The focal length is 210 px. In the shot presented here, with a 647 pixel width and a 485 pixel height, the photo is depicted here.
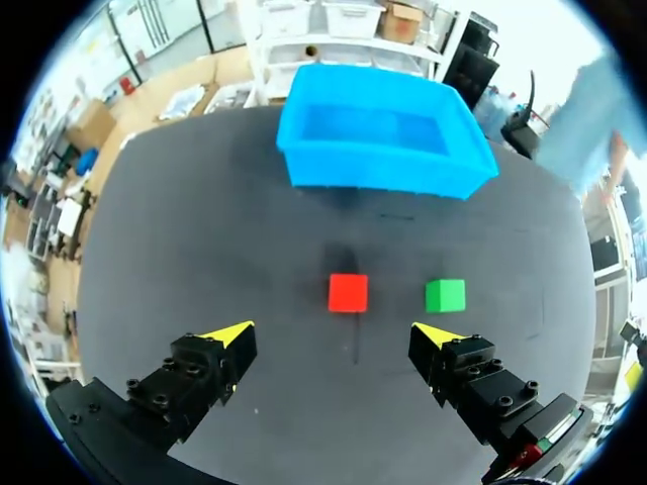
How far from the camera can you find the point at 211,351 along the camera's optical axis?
6.2cm

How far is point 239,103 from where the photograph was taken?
108.6 centimetres

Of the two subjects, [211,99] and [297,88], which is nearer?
[297,88]

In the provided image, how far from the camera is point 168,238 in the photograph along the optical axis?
20.0cm

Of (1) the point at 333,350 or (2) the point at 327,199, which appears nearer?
(1) the point at 333,350

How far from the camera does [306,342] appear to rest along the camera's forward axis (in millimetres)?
182

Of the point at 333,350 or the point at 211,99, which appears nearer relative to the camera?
the point at 333,350

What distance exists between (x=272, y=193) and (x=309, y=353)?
0.557ft

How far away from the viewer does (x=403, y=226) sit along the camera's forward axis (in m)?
0.220

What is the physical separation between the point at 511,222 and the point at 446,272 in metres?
0.158

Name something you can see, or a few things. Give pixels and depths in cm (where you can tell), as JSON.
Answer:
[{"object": "green cube", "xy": [445, 295], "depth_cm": 17.3}, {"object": "red cube", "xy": [347, 293], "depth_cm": 16.9}, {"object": "box", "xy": [378, 140]}]

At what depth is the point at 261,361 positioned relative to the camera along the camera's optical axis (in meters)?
0.174

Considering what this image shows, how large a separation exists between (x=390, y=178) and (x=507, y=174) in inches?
10.27

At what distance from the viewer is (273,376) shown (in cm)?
17.1

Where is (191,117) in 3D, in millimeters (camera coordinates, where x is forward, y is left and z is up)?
(266, 252, 232)

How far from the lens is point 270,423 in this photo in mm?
154

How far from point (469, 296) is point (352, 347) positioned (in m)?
0.143

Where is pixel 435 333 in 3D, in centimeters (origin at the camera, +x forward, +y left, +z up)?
(8.3, -4.6, -3.9)
